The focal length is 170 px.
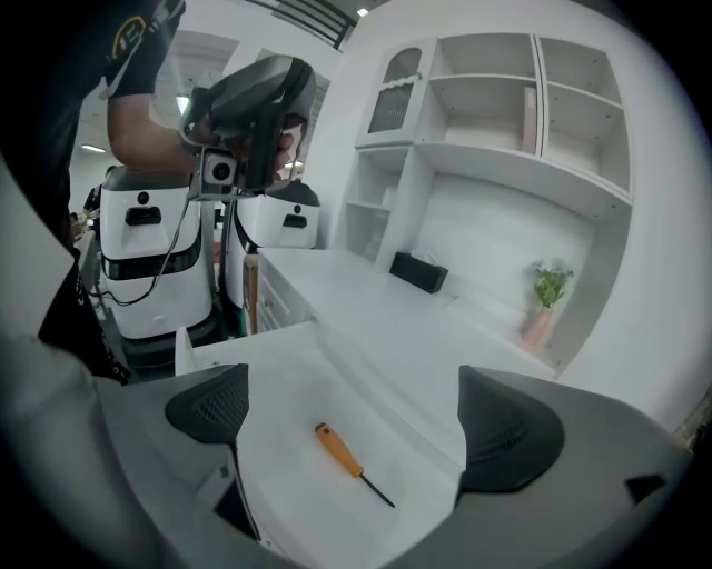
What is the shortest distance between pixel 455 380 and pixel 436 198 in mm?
735

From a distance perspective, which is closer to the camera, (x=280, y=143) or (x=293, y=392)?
(x=280, y=143)

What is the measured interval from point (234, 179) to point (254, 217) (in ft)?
2.633

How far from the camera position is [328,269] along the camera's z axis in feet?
1.828

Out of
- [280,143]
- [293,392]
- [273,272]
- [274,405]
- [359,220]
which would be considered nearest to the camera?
[280,143]

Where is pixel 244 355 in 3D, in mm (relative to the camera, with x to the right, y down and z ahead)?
(-198, 128, 257)

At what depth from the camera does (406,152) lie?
0.533m

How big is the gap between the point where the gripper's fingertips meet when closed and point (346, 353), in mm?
277

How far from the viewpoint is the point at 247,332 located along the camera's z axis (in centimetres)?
81.1

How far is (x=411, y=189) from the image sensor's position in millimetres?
582

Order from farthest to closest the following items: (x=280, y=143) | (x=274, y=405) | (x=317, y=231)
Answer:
1. (x=317, y=231)
2. (x=274, y=405)
3. (x=280, y=143)

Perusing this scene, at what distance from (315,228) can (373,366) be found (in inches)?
41.18

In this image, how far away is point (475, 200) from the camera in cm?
56.0

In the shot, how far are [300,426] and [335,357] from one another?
0.543 feet

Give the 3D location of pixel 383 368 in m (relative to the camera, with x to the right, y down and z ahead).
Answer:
(0.041, 0.121, 0.224)

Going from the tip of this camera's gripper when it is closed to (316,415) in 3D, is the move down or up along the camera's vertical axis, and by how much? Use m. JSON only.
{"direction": "down", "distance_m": 0.169}

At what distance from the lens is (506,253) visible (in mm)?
506

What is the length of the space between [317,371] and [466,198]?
2.652 ft

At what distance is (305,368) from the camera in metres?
0.317

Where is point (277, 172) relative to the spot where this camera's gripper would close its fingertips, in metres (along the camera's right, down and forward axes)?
(-0.066, -0.158, 0.028)

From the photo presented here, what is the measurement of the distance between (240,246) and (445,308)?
1034 mm

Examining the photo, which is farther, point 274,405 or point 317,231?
point 317,231

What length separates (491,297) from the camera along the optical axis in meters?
0.557

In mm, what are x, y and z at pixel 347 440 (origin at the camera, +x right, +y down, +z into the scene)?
(-11, 252, 212)

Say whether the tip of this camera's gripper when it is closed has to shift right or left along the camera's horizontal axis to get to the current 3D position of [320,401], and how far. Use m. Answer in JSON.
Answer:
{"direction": "left", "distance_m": 0.054}

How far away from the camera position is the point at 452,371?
243mm

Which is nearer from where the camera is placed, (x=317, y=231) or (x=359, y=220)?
(x=359, y=220)
